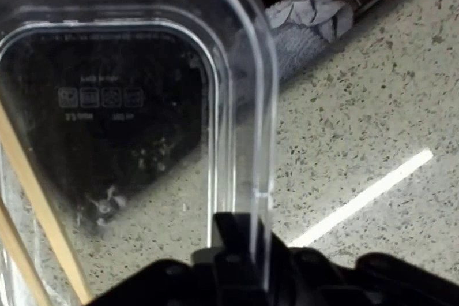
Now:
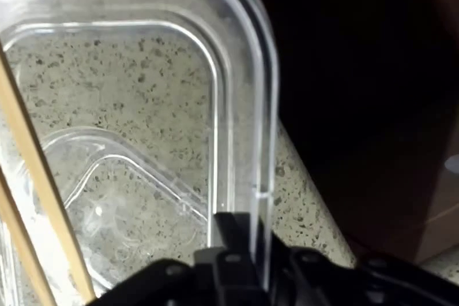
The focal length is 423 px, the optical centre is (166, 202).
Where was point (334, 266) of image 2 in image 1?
on the gripper
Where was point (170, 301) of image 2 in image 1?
on the gripper
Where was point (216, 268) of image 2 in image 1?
on the gripper
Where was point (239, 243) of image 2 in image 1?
on the gripper
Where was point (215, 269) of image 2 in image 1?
on the gripper
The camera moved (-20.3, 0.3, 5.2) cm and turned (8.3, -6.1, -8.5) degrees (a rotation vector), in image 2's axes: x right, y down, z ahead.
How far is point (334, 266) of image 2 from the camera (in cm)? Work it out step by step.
Match in image 1: it moves with the camera, so can't triangulate
Depth by eye ~ 12.5 cm
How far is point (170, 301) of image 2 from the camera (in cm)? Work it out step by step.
Match in image 1: it moves with the camera, so can't triangulate
Depth by eye ~ 11.4 cm
